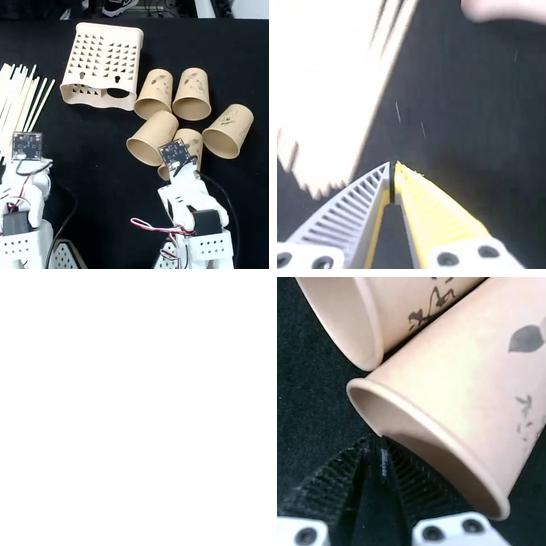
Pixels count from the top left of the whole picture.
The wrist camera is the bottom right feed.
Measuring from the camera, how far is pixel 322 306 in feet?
0.429

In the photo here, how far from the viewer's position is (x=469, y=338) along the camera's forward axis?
0.309 ft

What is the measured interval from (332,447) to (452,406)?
0.079m

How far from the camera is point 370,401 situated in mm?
122

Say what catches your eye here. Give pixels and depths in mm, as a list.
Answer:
- cup (457, 401): 83 mm

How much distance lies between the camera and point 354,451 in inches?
4.49

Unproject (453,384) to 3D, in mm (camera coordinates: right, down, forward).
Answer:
(14, -9, 85)

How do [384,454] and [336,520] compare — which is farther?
[384,454]

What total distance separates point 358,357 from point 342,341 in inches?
0.52

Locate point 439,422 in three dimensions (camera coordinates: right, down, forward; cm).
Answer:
(0.9, 0.3, 7.8)

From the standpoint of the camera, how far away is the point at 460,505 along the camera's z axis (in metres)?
0.088

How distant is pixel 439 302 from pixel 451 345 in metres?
0.031

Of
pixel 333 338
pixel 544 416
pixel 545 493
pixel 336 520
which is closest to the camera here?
pixel 336 520

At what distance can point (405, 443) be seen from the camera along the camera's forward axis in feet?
0.440

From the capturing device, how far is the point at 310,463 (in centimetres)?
13.2

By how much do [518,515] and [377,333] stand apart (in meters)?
0.127

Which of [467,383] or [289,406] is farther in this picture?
[289,406]

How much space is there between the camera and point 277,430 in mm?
130
